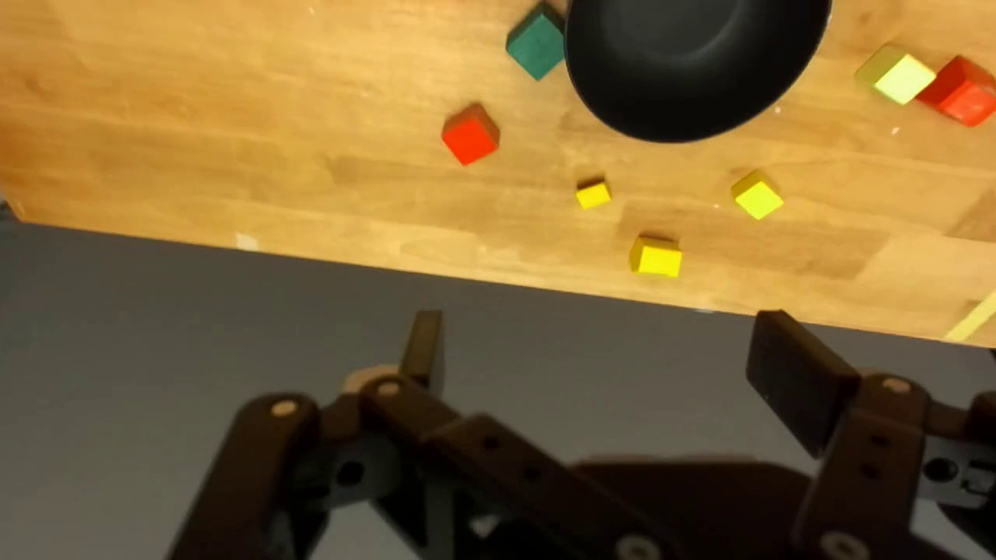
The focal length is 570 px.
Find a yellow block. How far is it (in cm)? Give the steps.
Pixel: (655, 259)
Endpoints: (630, 252), (682, 259)
Size in pixels = √((682 − 630)² + (259 − 252)²) = 52 px
True size ≈ 5.2 cm
Depth = focal length × true size ÷ size in pixels = 570 × 5.2 ÷ 52 = 57.0 cm
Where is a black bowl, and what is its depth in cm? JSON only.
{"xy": [684, 86], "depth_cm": 45.6}
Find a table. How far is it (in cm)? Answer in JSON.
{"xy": [271, 172], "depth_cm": 56.6}
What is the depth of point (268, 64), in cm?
48.7
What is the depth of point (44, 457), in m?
0.60
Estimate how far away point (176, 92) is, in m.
0.51
